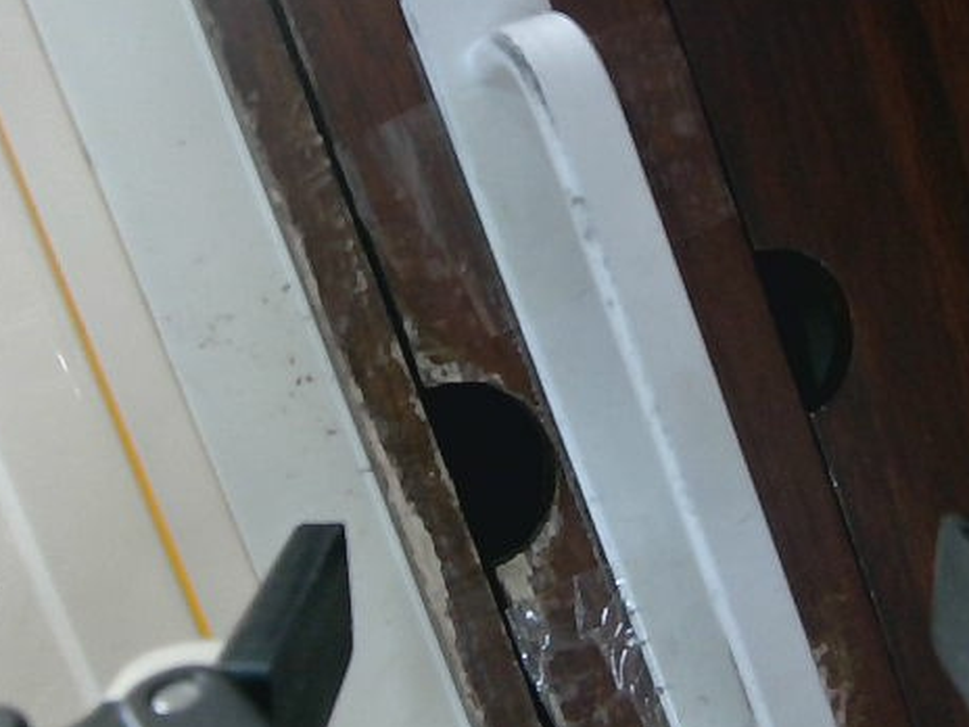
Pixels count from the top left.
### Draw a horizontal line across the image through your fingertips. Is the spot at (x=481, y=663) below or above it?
below

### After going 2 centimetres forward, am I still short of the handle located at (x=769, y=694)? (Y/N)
N

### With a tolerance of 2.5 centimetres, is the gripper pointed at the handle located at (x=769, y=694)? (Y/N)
N

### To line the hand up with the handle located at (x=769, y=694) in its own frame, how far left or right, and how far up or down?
2.4 centimetres to the right, 3.7 centimetres down

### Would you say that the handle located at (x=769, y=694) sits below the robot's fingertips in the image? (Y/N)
Y

